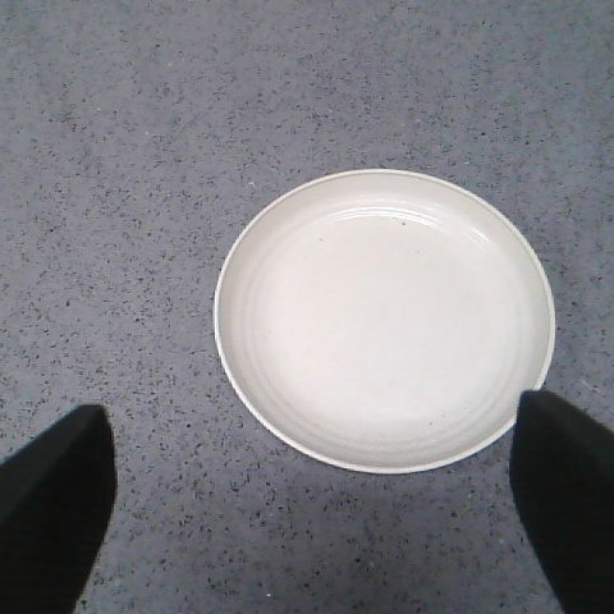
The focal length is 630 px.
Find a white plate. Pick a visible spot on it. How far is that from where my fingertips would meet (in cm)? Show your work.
Where the fingertips would meet: pixel (309, 438), depth ≈ 12.0 cm
White plate: pixel (384, 306), depth ≈ 39.3 cm
Ahead = object depth - fingertip depth = 39.3 - 12.0 = 27.3 cm
Right of the fingertips ≈ 4.7 cm
Down from the fingertips ≈ -1.4 cm
Straight-line distance = √(ahead² + right² + down²) = √(27.3² + 4.7² + (-1.4)²) = 27.7 cm
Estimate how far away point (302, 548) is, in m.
0.33
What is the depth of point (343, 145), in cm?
46.9
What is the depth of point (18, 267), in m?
0.43
